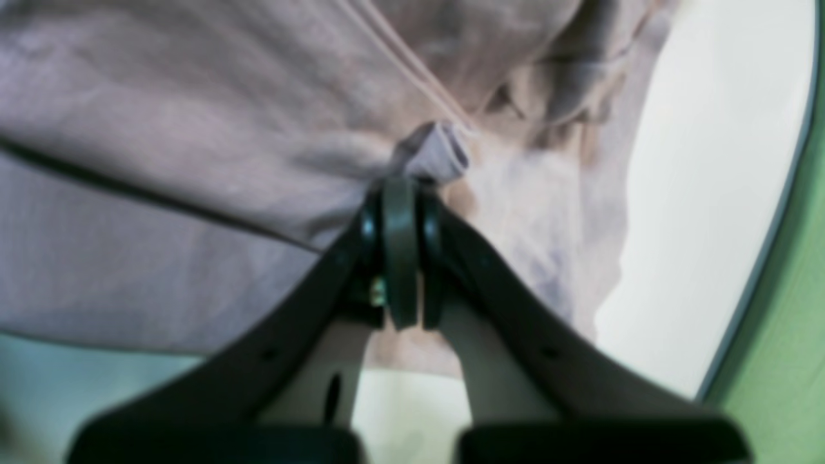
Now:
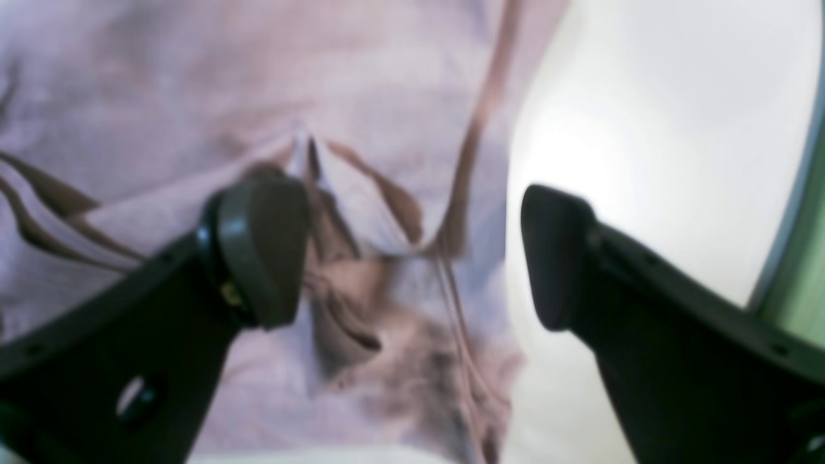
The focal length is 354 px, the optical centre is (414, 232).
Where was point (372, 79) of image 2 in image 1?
out of view
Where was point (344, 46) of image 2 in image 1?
out of view
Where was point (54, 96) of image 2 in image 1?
out of view
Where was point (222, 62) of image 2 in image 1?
out of view
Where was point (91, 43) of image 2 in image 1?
out of view
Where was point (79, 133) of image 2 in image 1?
out of view
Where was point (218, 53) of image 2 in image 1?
out of view
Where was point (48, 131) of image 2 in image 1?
out of view
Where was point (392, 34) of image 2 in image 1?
out of view
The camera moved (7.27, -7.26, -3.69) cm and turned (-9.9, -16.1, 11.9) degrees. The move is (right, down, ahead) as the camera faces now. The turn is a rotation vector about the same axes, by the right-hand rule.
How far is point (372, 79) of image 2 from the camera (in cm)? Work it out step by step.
Match in image 1: out of view, so can't triangulate
Depth by eye: about 9.5 cm
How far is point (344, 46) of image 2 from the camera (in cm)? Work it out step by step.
Match in image 1: out of view, so can't triangulate
Depth by eye: about 9.2 cm
